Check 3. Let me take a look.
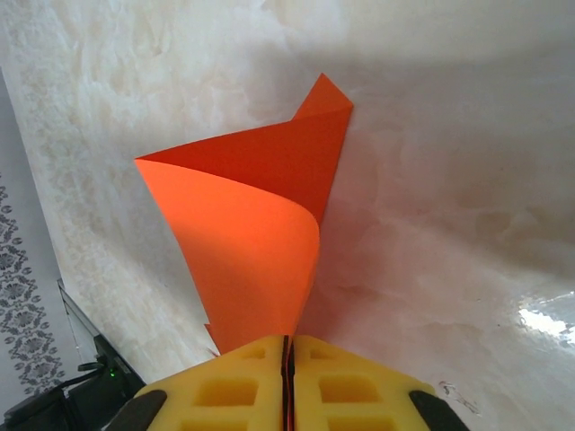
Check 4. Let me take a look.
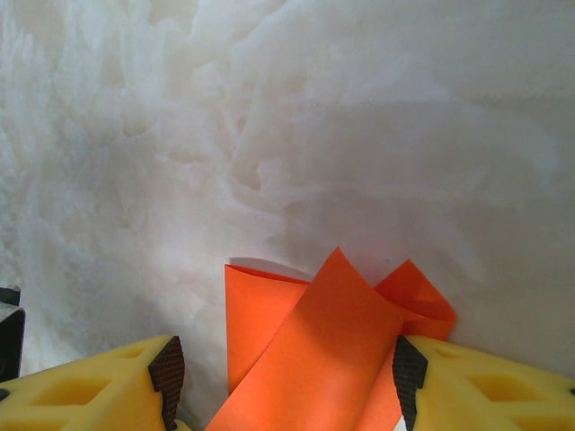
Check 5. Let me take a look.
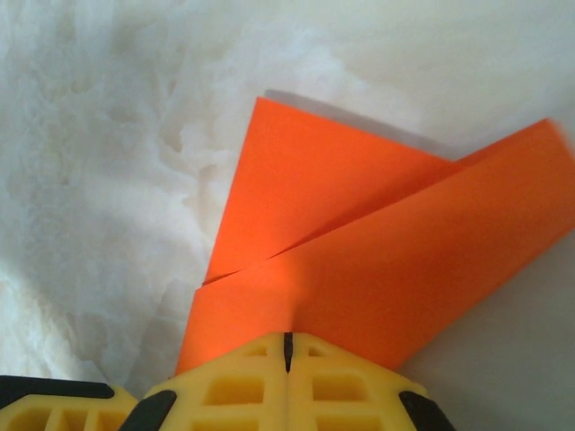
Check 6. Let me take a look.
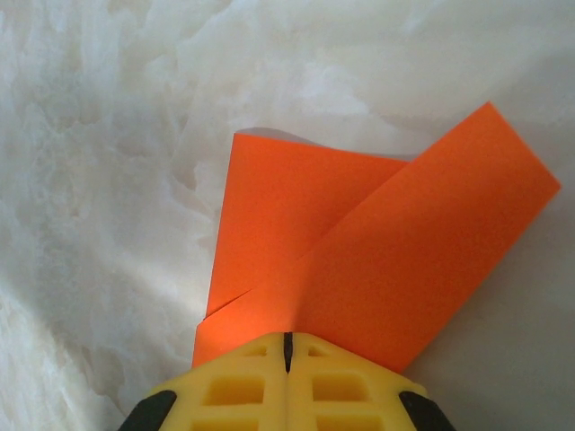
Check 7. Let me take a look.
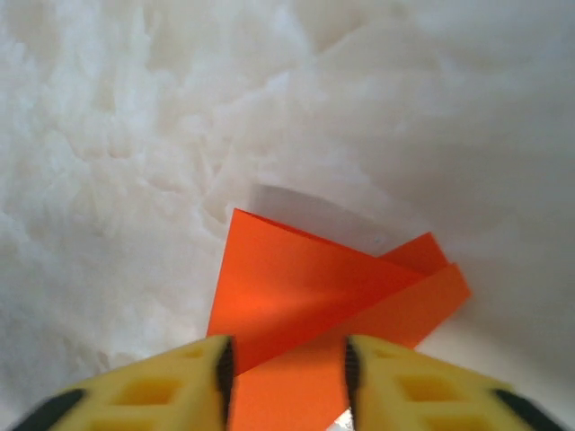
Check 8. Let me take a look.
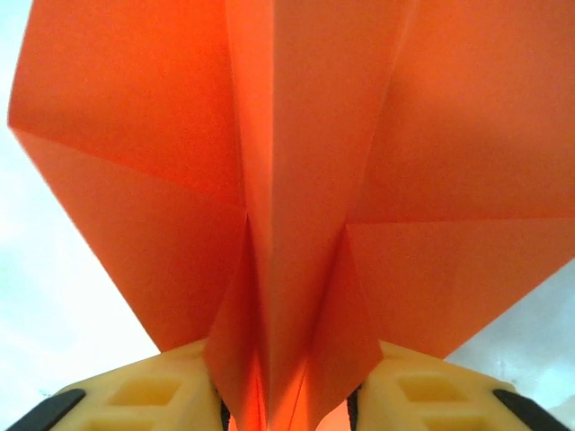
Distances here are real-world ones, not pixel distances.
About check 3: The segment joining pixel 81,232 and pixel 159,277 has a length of 8.5 in.
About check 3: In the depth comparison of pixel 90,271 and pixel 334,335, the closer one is pixel 334,335.
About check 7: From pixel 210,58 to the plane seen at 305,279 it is 4.0 in.
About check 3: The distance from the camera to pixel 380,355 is 5.8 in.
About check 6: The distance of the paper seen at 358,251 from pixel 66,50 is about 6.7 in.
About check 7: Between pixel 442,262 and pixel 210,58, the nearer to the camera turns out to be pixel 442,262.
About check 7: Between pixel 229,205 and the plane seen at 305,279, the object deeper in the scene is pixel 229,205.
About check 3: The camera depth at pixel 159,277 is 11.7 in.
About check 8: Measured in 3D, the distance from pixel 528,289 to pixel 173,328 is 3.0 in.
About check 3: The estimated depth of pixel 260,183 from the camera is 5.1 in.
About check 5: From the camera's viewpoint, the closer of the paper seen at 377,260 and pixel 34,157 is the paper seen at 377,260.
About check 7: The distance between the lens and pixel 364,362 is 3.0 in.
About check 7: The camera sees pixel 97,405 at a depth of 2.4 in.
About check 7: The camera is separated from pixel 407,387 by 2.8 in.
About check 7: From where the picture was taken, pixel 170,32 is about 6.3 in away.
